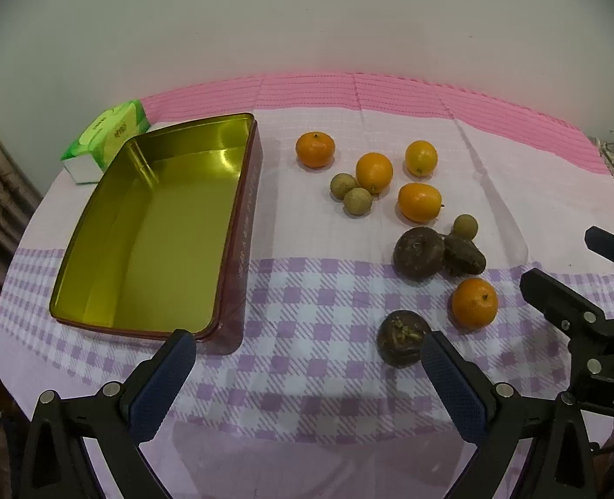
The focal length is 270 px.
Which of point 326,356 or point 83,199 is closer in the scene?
point 326,356

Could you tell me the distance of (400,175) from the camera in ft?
0.86

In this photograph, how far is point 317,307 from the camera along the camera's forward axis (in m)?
0.19

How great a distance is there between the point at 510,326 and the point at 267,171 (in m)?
0.28

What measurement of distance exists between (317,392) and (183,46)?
0.57 metres

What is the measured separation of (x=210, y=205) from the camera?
25.0cm

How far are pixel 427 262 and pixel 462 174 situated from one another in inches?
6.09

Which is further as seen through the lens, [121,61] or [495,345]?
[121,61]

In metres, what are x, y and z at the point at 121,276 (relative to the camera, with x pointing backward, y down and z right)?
(-0.212, 0.026, -0.178)

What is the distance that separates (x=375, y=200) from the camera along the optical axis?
9.62 inches

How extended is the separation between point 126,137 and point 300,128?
10.41 inches

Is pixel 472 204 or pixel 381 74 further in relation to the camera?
pixel 381 74

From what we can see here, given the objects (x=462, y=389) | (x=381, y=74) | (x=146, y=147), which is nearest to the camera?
(x=462, y=389)

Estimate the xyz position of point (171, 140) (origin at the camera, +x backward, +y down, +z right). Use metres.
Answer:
(-0.275, -0.133, -0.163)

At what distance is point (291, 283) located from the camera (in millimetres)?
200

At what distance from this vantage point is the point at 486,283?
0.543 feet

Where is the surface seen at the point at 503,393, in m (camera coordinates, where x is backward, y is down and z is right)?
(-0.058, 0.045, 0.062)

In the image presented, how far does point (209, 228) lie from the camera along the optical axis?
9.26 inches

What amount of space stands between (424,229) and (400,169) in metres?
0.10

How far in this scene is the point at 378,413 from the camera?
146 millimetres

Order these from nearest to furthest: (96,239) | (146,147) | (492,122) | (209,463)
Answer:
(209,463) < (96,239) < (146,147) < (492,122)

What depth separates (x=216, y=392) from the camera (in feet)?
0.52

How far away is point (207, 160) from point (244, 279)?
171 mm
